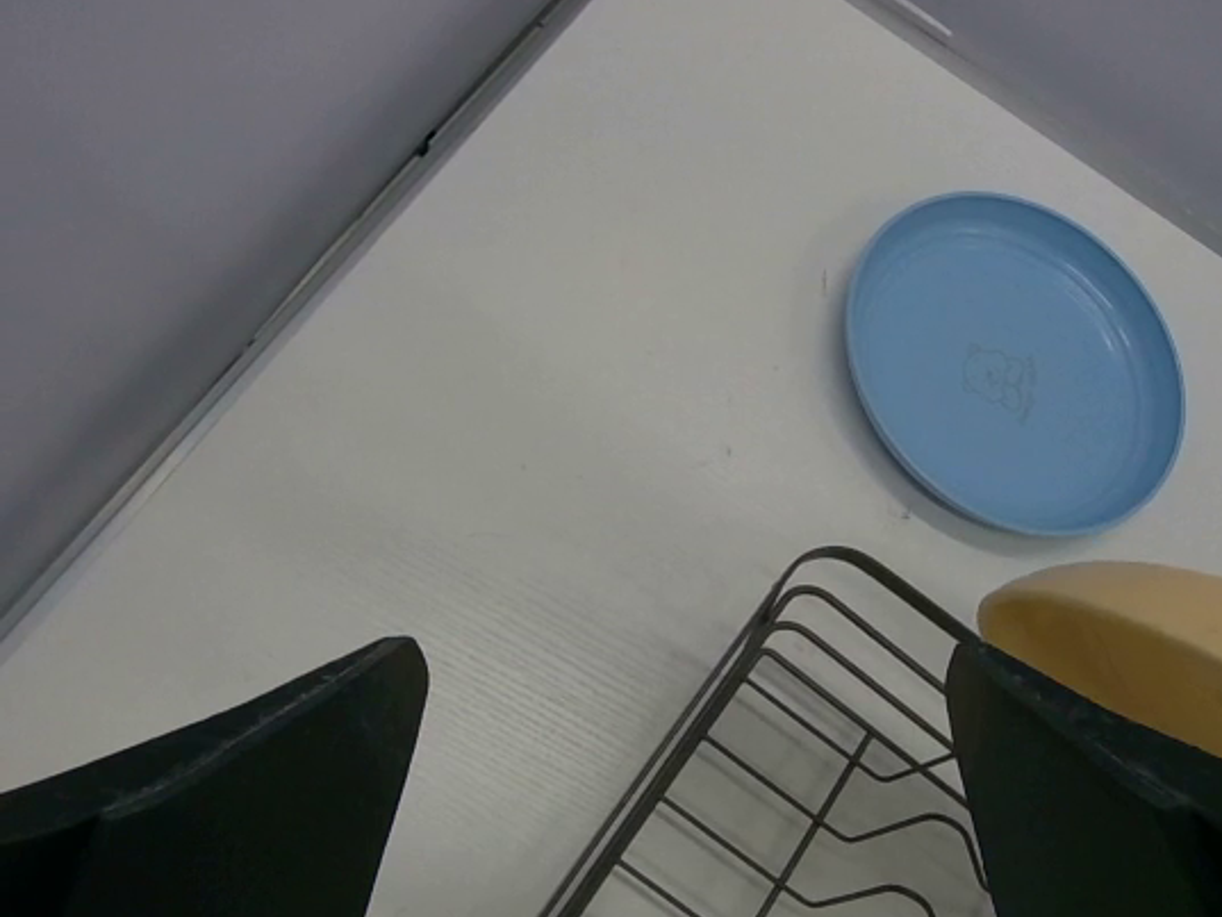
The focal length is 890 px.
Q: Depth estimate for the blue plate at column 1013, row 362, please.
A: Approximately 48.8 cm.
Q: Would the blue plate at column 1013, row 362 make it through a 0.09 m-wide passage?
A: No
